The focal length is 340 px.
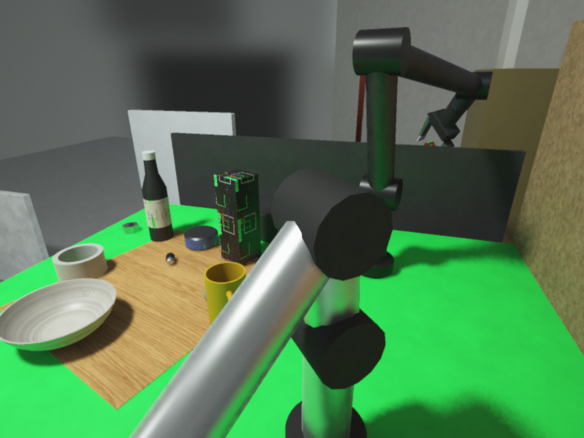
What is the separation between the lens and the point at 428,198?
105.3 centimetres

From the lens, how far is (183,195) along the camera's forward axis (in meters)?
1.317

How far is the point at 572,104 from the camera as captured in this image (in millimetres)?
665

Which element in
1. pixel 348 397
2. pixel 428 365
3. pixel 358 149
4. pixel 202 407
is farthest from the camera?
pixel 358 149

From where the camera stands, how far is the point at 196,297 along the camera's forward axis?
678 mm

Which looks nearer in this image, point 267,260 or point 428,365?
point 267,260

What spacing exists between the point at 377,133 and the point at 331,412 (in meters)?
0.442

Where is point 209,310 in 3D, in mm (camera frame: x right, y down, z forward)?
(-138, 153, 574)

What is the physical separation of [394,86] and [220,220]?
45.3 centimetres

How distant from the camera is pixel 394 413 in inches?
17.59

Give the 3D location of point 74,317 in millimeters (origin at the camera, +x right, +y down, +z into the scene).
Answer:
(-389, 177, 615)

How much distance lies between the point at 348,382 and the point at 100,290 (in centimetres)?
52.6

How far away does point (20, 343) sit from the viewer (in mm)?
494

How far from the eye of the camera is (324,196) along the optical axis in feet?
0.821

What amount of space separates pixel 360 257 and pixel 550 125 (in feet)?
2.443

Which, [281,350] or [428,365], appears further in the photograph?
[428,365]

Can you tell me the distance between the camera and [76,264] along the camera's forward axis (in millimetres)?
705

